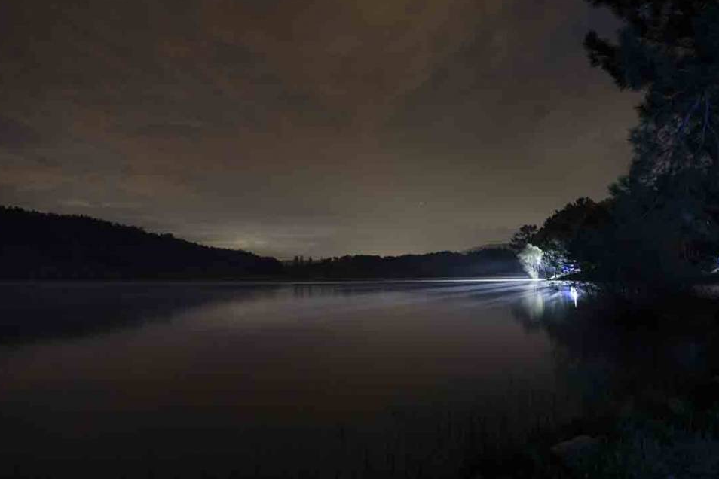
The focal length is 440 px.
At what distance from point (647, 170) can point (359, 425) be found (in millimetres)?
8948

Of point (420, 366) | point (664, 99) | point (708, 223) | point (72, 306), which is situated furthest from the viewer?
point (72, 306)

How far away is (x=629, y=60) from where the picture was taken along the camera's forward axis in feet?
27.2

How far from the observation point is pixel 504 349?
71.0 feet

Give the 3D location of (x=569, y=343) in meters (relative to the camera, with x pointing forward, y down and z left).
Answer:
(21.92, 5.17, -10.47)

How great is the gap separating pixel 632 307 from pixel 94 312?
159 feet

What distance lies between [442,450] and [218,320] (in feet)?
106

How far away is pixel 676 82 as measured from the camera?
7.63m

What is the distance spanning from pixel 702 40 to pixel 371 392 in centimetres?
1277

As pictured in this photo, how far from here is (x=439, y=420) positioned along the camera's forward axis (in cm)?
1133

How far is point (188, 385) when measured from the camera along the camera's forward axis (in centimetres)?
1662

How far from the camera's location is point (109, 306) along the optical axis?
5256 cm

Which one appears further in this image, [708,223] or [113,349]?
[113,349]

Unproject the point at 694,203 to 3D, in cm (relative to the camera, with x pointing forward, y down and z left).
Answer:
(827, -68, -639)

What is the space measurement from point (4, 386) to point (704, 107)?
22874 mm

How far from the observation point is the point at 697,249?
1937 cm

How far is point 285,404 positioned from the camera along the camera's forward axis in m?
13.9

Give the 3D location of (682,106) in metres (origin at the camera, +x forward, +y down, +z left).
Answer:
(7.91, -2.43, -5.92)

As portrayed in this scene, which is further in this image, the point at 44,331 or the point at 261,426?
the point at 44,331

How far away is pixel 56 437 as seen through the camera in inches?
445

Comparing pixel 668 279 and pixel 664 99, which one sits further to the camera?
pixel 668 279

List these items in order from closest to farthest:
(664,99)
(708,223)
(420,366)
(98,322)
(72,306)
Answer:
(664,99)
(708,223)
(420,366)
(98,322)
(72,306)

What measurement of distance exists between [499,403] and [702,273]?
10742mm
